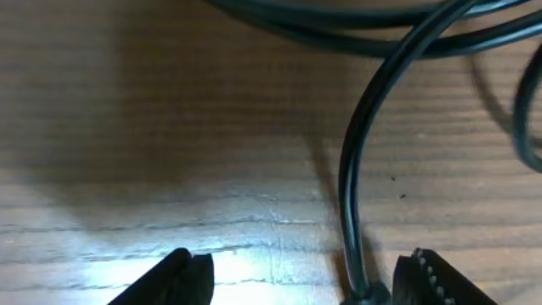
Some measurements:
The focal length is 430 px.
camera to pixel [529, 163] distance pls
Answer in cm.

13.8

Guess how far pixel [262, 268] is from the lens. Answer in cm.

13.3

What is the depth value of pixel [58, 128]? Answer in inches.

4.6

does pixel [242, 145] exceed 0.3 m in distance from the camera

No.

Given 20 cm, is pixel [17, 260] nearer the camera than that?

Yes.

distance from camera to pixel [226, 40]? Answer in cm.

11.7

